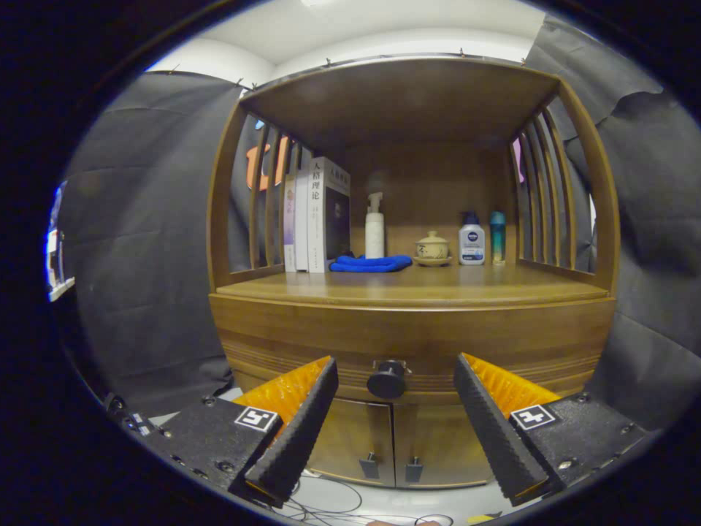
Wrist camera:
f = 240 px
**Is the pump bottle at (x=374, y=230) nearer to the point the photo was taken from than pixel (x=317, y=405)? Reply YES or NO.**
NO

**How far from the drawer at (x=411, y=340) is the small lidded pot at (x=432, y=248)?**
approx. 38.7 cm

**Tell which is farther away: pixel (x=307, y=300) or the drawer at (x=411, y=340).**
pixel (x=307, y=300)

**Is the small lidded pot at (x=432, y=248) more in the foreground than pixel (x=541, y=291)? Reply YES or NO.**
NO

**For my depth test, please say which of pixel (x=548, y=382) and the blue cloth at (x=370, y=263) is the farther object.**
the blue cloth at (x=370, y=263)

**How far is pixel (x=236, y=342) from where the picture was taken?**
approx. 29.8 cm

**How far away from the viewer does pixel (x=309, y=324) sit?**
approx. 25.2 cm

